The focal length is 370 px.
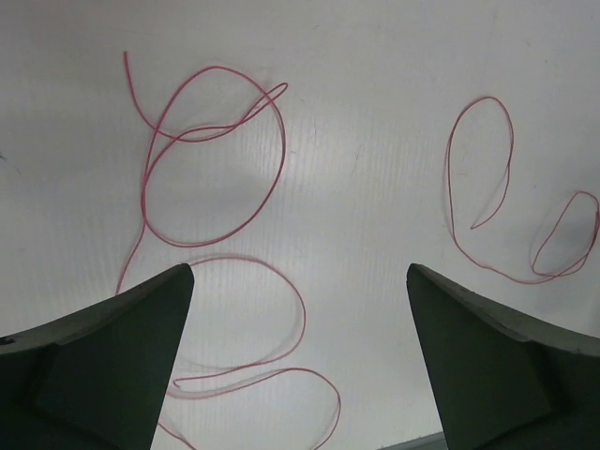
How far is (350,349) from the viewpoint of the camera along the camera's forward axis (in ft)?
0.97

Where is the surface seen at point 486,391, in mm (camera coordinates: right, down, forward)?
(44, 38, 87)

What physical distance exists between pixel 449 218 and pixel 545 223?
11.3 centimetres

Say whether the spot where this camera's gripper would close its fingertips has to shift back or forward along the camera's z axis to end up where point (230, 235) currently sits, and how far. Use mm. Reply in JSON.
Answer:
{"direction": "forward", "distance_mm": 85}

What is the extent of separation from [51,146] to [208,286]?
11.7 cm

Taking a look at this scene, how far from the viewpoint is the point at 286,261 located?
0.25m

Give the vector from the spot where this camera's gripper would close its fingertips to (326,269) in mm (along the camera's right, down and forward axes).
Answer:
(19, 11, 117)

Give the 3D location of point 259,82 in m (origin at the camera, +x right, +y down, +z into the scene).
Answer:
(-0.025, -0.087, 0.214)

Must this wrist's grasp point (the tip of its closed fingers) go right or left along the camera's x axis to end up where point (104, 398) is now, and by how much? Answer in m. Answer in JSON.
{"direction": "left", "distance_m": 0.045}

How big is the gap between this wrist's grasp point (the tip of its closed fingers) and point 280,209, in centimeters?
9.8

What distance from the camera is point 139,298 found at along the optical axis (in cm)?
10.5

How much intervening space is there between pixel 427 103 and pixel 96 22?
0.20 metres

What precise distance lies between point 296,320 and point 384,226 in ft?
0.31

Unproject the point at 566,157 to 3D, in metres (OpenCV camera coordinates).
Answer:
(0.232, -0.064, 0.319)

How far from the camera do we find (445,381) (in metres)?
0.11

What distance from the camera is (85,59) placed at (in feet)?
0.60

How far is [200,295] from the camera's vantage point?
0.786 ft

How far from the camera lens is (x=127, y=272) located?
0.721ft

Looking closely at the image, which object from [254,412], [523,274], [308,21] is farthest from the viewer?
[523,274]

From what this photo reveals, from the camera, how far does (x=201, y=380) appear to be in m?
0.26

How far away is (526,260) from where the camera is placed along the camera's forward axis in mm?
339

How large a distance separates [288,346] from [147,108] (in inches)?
7.33

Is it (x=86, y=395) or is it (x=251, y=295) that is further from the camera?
(x=251, y=295)

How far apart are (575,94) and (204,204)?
312 millimetres

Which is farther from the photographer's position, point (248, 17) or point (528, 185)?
point (528, 185)

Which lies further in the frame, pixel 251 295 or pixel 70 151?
pixel 251 295

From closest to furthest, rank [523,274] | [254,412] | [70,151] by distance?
[70,151] < [254,412] < [523,274]
